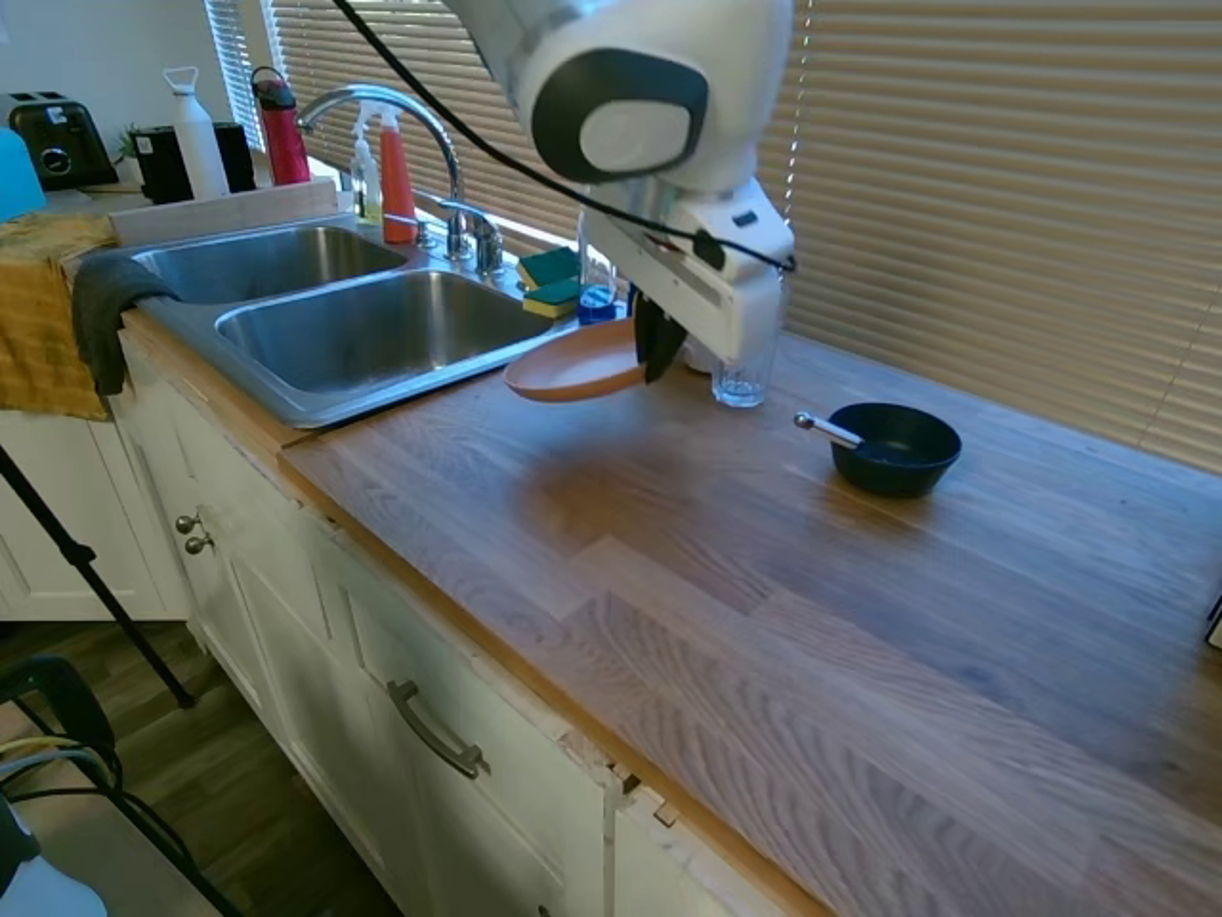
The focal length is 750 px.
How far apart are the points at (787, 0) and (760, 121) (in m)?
0.069
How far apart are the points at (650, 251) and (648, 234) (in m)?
0.028
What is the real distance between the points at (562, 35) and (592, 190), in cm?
20.1
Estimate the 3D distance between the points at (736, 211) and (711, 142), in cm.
5.4
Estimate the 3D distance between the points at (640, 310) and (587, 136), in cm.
22.8
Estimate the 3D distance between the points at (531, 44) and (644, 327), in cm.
26.7
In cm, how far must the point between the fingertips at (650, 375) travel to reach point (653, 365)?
3.1
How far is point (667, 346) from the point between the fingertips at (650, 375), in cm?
5.4
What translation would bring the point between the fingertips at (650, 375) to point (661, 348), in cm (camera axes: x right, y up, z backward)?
0.7, 1.8, 5.1
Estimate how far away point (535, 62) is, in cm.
43.5
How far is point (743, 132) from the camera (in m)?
0.491
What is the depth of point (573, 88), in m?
0.423
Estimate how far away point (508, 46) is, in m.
0.464
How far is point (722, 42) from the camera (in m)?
0.442
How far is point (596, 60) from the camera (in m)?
0.418
